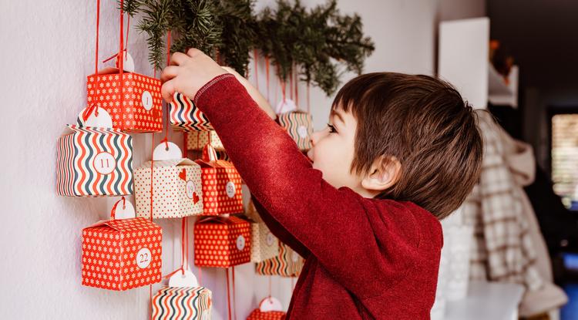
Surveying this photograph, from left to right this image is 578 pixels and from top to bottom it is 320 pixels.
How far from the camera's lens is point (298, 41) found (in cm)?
87

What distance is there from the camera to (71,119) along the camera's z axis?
56 cm

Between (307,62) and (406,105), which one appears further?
(307,62)

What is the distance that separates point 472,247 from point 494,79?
84cm

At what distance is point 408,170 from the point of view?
27.0 inches

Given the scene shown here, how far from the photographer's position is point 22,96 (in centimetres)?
50

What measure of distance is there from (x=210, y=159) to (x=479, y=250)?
1.80 meters

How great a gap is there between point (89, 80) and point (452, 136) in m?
0.46

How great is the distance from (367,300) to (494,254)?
5.49ft

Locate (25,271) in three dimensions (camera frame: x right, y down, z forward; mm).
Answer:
(-254, 107, 508)

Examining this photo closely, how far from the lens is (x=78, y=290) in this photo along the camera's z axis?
563 mm

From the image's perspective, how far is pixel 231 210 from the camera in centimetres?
70

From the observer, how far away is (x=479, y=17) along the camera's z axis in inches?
134

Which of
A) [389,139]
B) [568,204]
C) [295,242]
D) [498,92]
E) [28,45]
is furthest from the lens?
[568,204]

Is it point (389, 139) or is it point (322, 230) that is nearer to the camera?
point (322, 230)

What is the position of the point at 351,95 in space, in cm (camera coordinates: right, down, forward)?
(8, -9, 71)

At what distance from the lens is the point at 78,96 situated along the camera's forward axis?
0.56 m

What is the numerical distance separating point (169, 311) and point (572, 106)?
24.1ft

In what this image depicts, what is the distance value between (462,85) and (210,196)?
1662 mm

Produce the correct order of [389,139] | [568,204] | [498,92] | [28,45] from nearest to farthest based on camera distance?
[28,45], [389,139], [498,92], [568,204]

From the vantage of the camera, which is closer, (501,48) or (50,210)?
(50,210)

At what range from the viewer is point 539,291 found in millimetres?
2230

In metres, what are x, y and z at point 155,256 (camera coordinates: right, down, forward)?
(-0.14, 0.10, 0.57)
